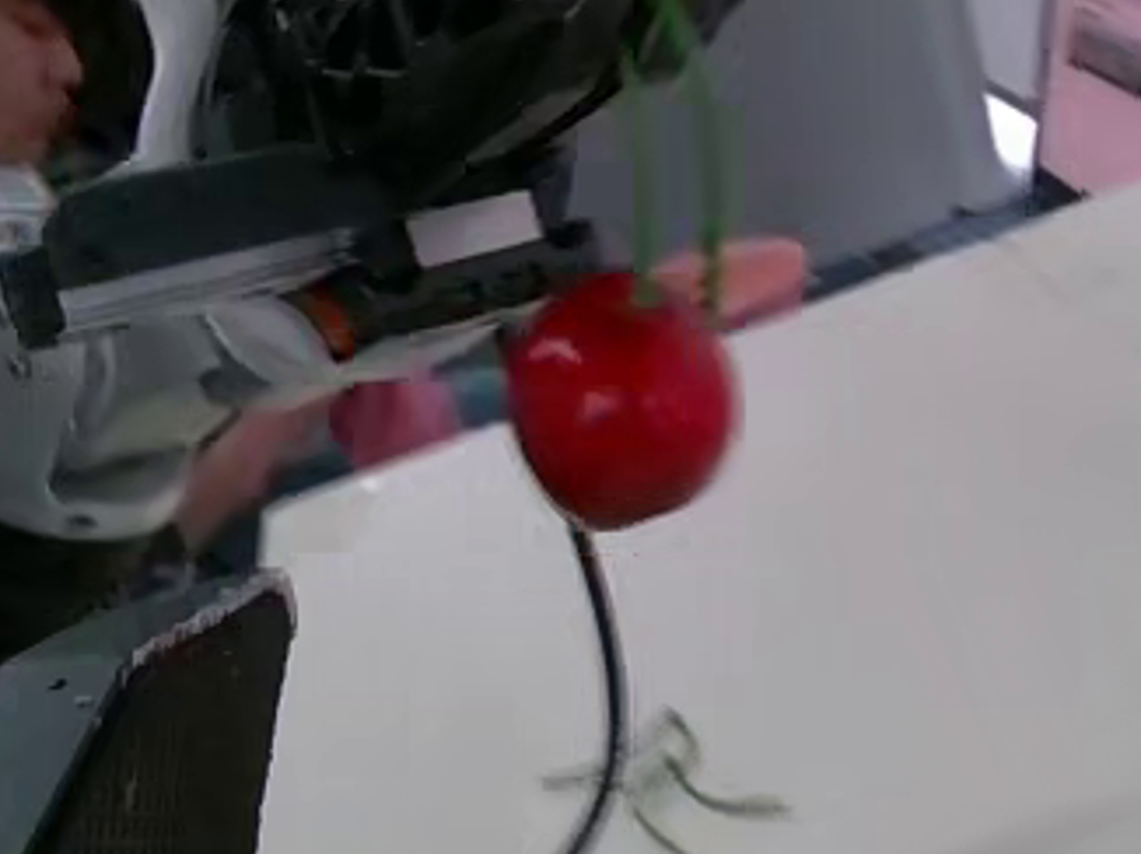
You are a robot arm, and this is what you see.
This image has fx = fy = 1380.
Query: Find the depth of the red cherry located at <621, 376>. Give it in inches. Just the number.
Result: 5.7
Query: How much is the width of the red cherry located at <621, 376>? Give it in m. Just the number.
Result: 0.024
